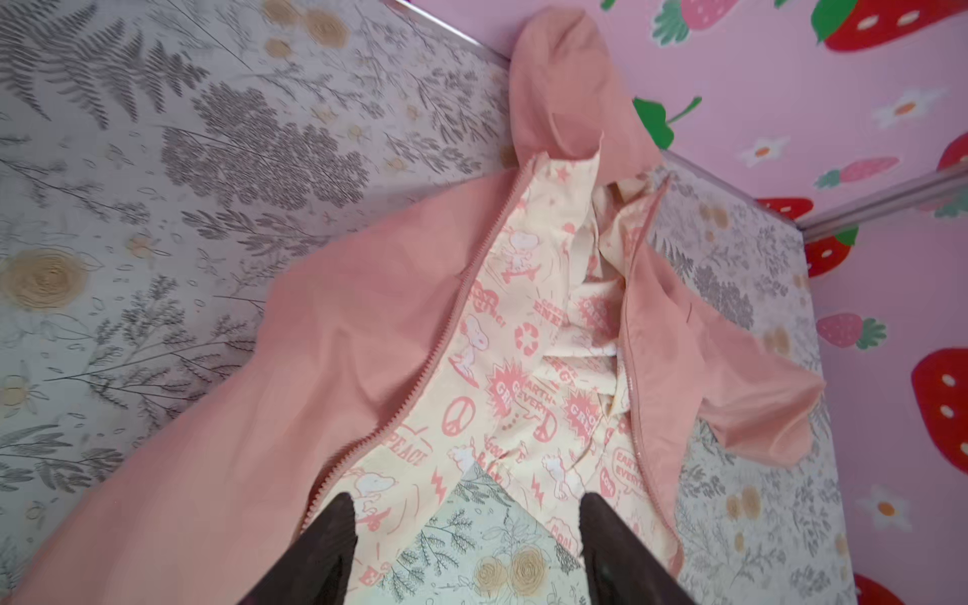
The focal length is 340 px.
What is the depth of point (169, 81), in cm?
27.4
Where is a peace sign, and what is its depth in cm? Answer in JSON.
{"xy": [462, 408], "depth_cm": 26.0}
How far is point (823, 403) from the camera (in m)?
0.585
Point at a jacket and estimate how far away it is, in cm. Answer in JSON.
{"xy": [492, 333], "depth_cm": 29.7}
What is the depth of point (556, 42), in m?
0.402
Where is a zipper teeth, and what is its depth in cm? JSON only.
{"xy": [529, 171], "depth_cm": 30.8}
